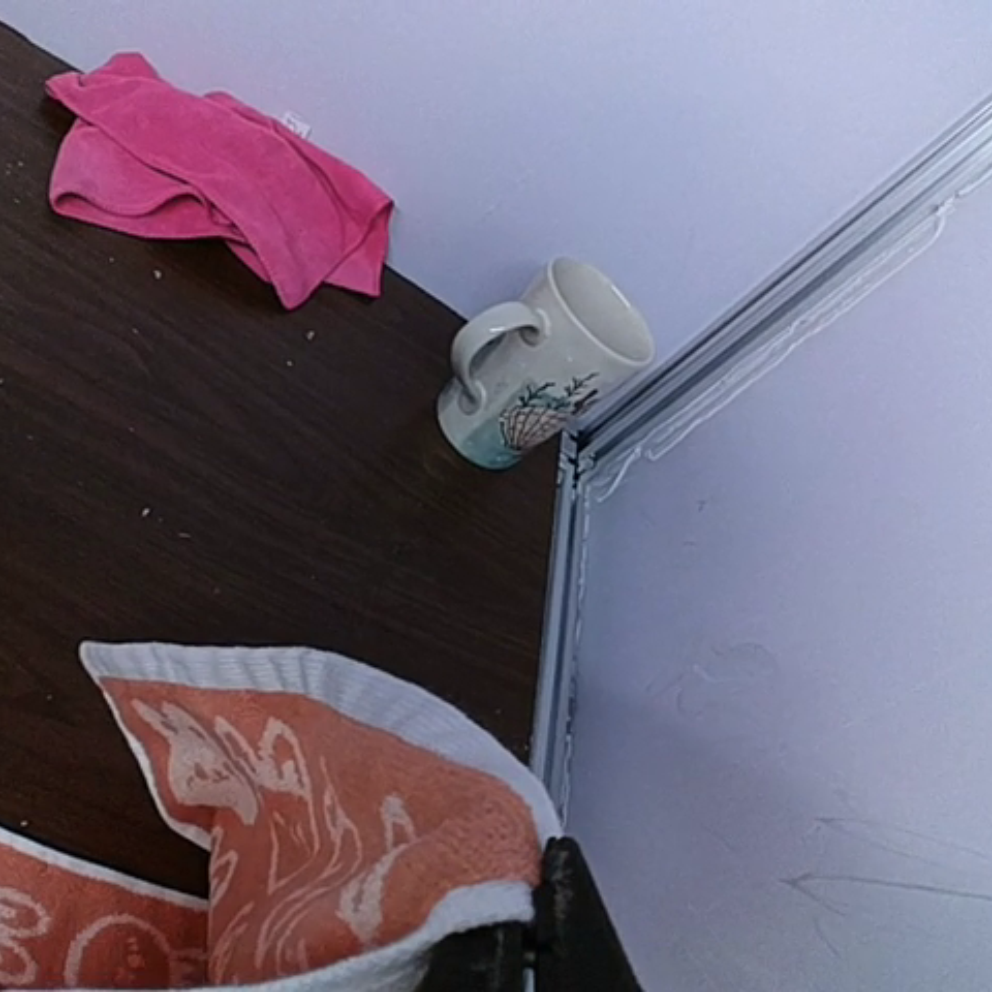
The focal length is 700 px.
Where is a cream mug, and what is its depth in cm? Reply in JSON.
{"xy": [546, 352], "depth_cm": 41.5}
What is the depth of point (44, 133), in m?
0.38
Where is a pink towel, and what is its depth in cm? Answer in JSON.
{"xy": [162, 160], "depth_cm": 39.4}
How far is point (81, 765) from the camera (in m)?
0.23
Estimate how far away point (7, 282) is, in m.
0.31
